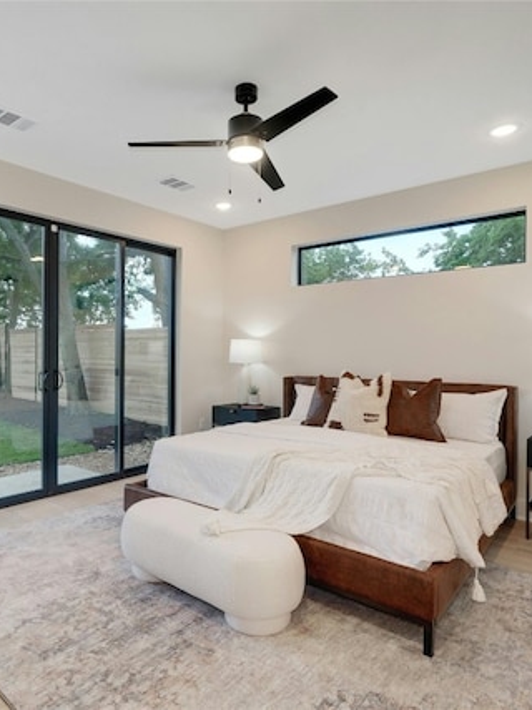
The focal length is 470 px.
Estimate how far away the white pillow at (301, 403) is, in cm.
467.2
